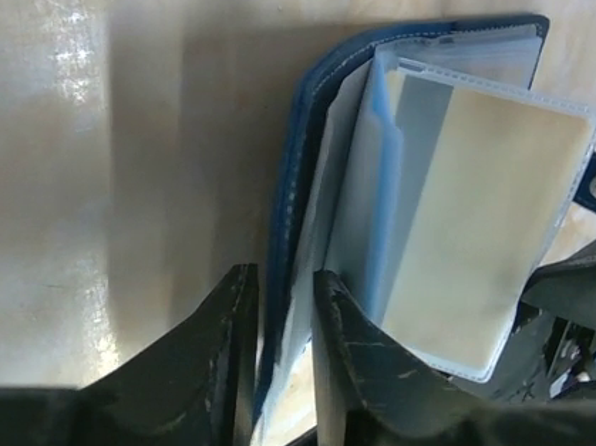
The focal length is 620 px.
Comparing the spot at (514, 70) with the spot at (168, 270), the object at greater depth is the spot at (514, 70).
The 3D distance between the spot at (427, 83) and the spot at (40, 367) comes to 0.113 metres.
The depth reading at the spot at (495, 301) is 0.169 metres.
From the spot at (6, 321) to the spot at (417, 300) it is 0.104 metres.
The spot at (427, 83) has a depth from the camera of 0.150 metres.
